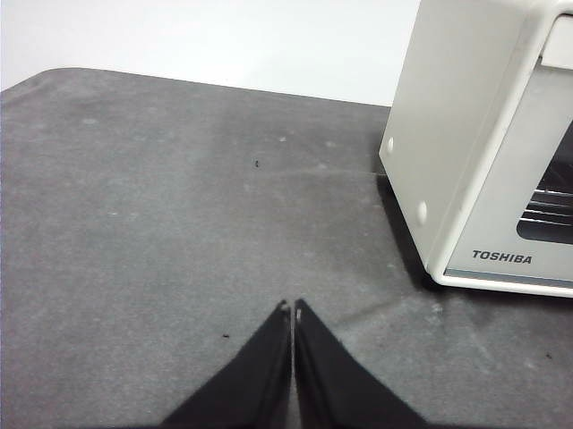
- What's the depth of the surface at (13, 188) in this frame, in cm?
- 35.8 centimetres
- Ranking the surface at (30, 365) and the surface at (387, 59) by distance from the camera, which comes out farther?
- the surface at (387, 59)
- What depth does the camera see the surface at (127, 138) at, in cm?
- 46.8 centimetres
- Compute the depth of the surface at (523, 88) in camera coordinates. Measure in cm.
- 20.7 centimetres
